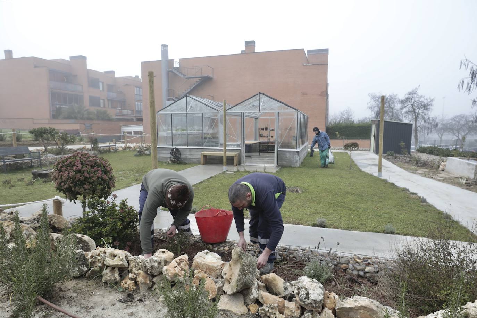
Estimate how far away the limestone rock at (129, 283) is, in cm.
280.8
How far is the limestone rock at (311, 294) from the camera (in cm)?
233.6
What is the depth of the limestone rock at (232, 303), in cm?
248.8
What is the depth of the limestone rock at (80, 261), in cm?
296.9
